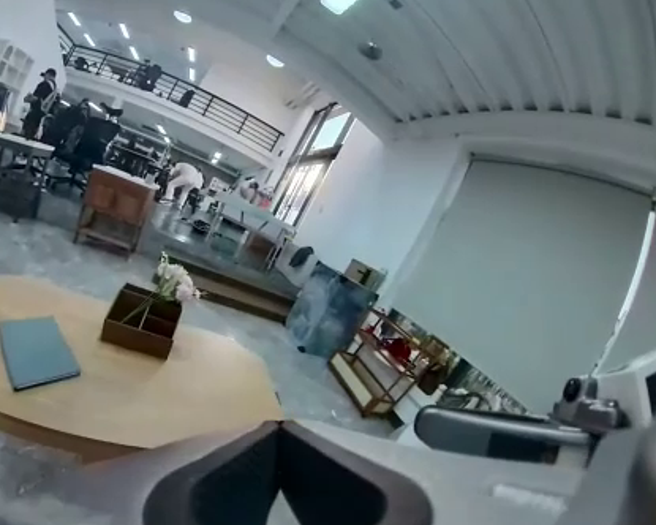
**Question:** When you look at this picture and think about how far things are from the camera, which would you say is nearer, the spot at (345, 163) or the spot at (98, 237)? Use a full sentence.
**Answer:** Out of the spot at (345, 163) and the spot at (98, 237), closest to the camera is the spot at (98, 237).

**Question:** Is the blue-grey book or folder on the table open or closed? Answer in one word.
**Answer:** Closed

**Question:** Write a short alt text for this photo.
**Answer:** A tilted view of a bright, high-ceilinged workspace with a pale wooden table in front and a railed balcony behind.

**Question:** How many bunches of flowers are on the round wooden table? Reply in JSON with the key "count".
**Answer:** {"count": 1}

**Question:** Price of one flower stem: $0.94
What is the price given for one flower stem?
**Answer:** $0.94

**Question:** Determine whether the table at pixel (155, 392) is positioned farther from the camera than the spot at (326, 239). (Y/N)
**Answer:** N

